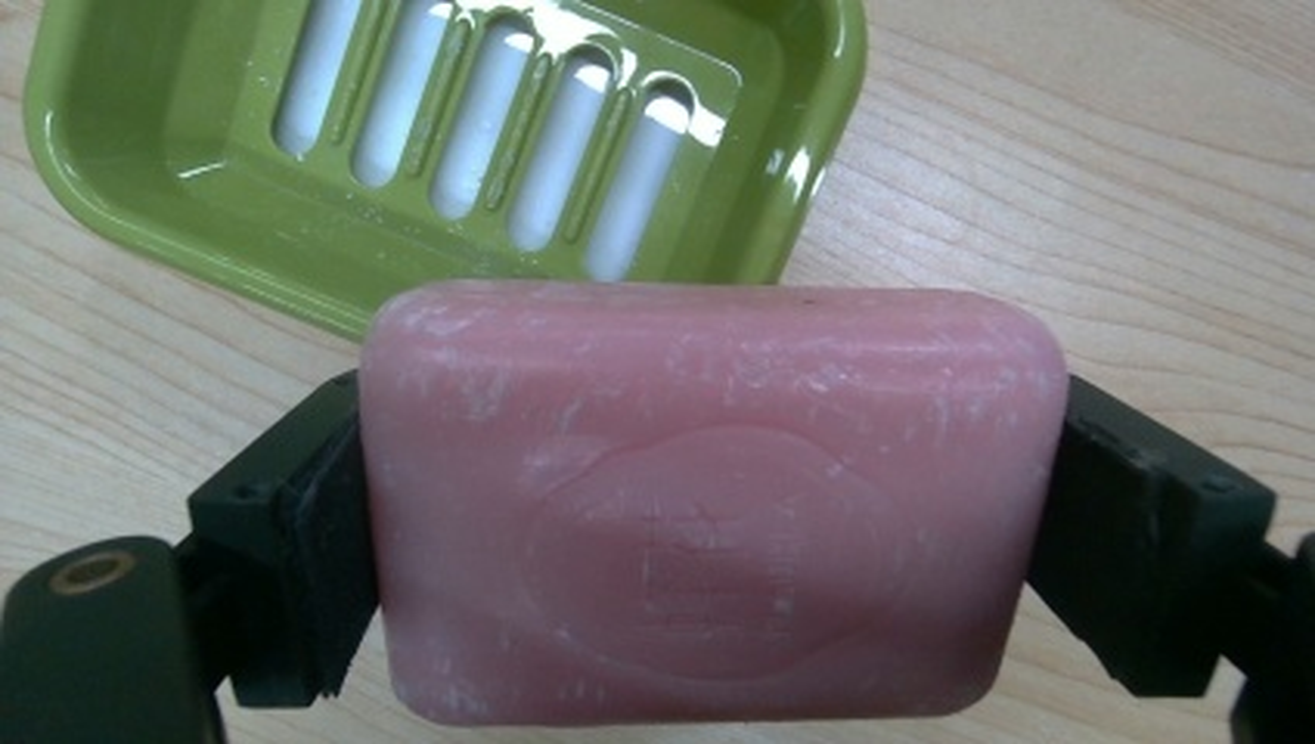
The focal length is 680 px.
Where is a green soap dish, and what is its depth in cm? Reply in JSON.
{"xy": [339, 150], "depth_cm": 13.7}
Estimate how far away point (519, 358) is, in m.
0.063
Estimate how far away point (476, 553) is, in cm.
7.0
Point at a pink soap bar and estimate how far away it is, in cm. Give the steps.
Pixel: (708, 478)
Opposite edges: (373, 503), (1040, 503)
Size in the image = 1040 − 373 = 667 px
Actual size ≈ 7.1 cm
Distance = focal length × actual size ÷ size in the image = 680 × 7.1 ÷ 667 = 7.2 cm
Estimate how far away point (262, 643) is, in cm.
6.2
